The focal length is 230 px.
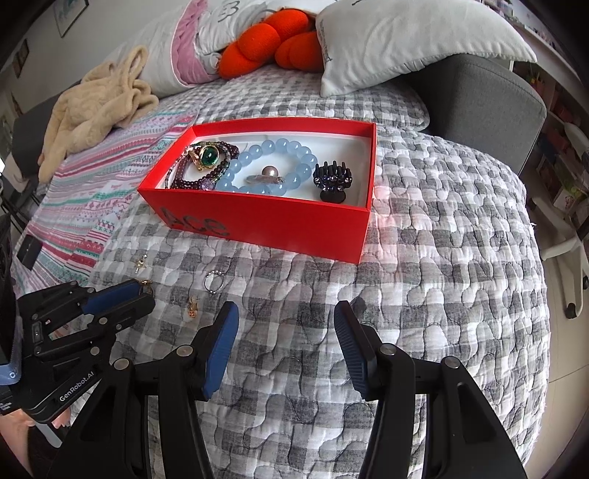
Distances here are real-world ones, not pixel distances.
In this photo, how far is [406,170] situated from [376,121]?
0.150 m

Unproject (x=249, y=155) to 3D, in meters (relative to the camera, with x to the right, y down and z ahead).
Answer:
(-0.031, -0.075, 0.169)

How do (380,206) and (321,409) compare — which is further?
(380,206)

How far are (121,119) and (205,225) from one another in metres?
0.691

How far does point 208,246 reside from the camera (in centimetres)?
18.3

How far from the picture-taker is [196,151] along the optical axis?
176 millimetres

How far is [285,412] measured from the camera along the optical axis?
0.108 m

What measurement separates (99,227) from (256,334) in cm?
34.2

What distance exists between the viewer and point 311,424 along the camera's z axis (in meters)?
0.101

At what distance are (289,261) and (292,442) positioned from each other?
123mm

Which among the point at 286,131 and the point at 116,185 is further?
the point at 116,185

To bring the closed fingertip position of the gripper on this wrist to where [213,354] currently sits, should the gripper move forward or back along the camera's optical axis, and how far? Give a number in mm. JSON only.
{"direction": "back", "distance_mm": 53}

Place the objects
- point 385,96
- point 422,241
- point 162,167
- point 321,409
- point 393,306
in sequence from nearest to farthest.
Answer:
point 321,409
point 393,306
point 422,241
point 162,167
point 385,96

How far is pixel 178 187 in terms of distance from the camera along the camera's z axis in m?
0.170

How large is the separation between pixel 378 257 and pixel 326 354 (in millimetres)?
77

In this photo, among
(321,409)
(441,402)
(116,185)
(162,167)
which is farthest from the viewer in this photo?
(116,185)

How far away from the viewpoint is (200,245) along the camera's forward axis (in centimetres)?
18.5

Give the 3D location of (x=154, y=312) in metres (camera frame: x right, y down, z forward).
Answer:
(-0.107, 0.051, 0.154)

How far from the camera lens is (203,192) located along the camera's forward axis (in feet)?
0.435

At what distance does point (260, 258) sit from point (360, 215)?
87 millimetres

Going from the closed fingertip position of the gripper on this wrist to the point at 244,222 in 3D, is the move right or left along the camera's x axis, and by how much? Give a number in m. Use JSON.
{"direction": "left", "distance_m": 0.030}

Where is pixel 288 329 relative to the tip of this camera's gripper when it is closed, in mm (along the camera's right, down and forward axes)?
(-1, 14, 7)

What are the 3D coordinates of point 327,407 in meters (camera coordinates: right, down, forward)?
(0.022, 0.091, 0.106)

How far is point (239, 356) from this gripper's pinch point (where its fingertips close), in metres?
0.045

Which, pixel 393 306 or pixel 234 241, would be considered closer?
pixel 393 306

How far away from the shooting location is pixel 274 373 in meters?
0.122

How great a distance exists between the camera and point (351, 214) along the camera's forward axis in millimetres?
110
